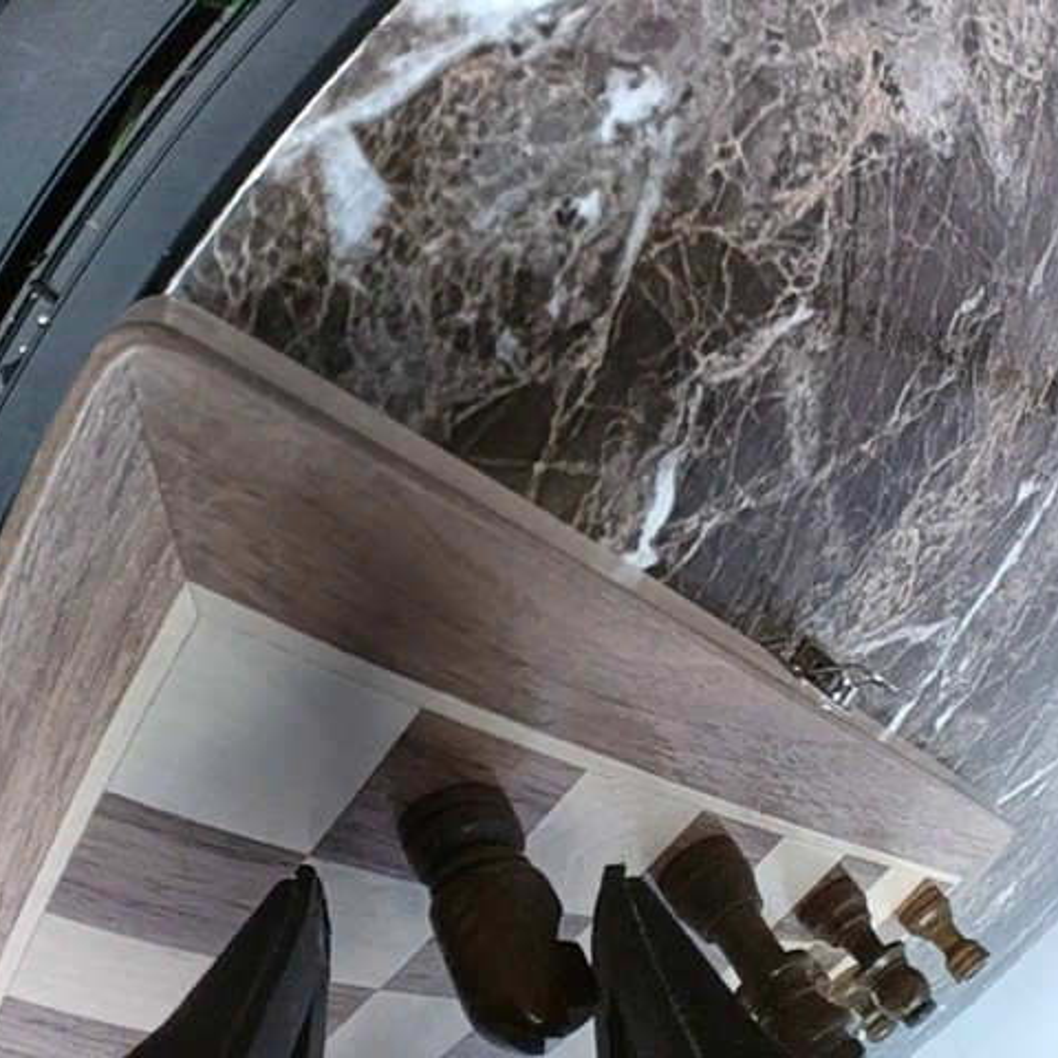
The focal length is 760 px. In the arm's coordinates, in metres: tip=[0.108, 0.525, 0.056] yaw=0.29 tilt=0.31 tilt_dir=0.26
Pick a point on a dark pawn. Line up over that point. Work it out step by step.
Dark pawn: pixel (525, 981)
Where the gripper would land: (461, 913)
Offset right in the image: about 0.003 m
Offset up in the image: about 0.004 m
Image right, in the arm's axes = (cos(yaw), sin(yaw)) = (cos(0.29), sin(0.29)) = (0.958, 0.286)
Image up, in the arm's axes = (-sin(yaw), cos(yaw)) = (-0.286, 0.958)
Move = offset right * image right + offset up * image up = 0.003 * (0.958, 0.286) + 0.004 * (-0.286, 0.958) = (0.002, 0.005) m
Target = tip + move = (0.108, 0.525) + (0.002, 0.005) = (0.110, 0.530) m
Distance to move = sqrt(0.002^2 + 0.005^2) = 0.005 m
Lined up before moving (within 0.02 m)? 0.005 < 0.02, so yes
